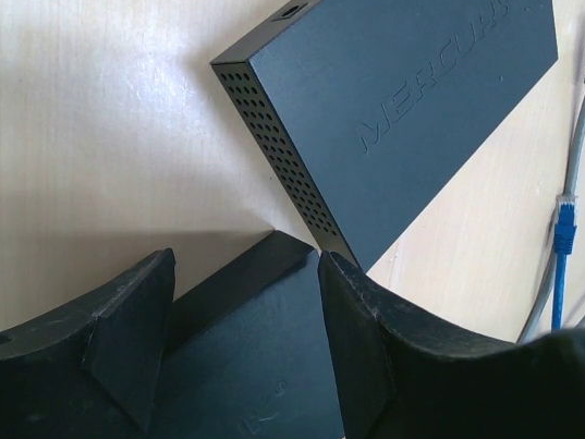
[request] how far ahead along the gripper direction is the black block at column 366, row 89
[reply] Approx. 5 centimeters.
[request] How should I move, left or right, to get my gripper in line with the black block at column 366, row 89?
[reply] Right.
